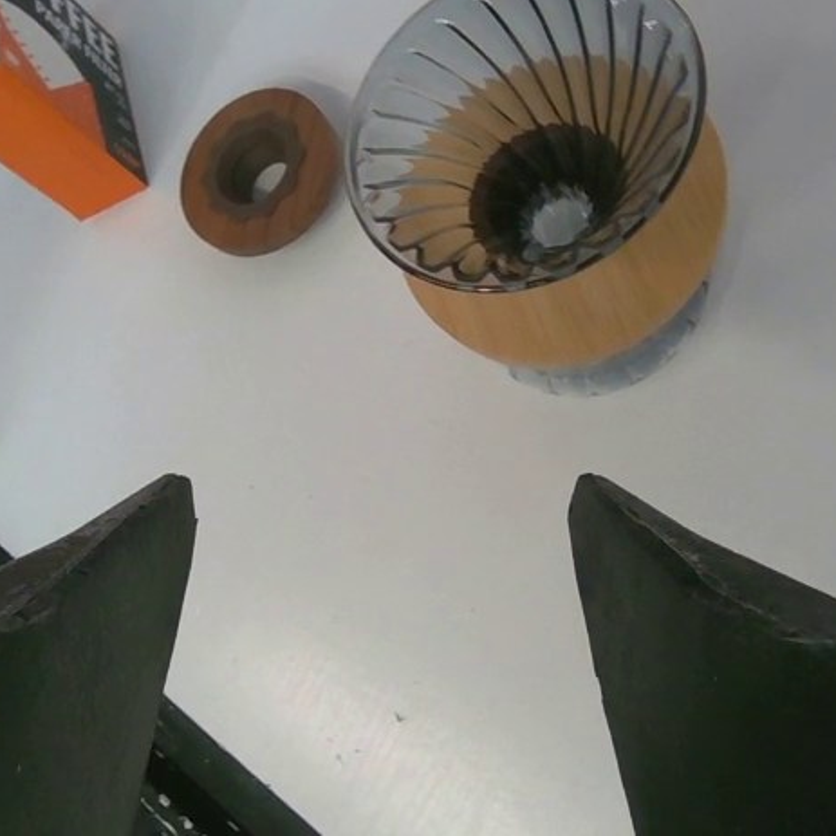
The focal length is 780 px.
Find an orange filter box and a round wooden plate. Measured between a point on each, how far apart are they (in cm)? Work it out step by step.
Orange filter box: at (9, 55), depth ≈ 40.4 cm
Round wooden plate: at (253, 203), depth ≈ 43.6 cm
Offset across the image ≈ 14.1 cm
Depth offset = 43.6 − 40.4 = 3.2 cm
Distance = √(offset across the image² + depth offset²) = √(14.1² + 3.2²) = 14.5 cm
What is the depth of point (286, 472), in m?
0.422
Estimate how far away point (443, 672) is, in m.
0.366
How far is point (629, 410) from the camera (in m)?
0.358
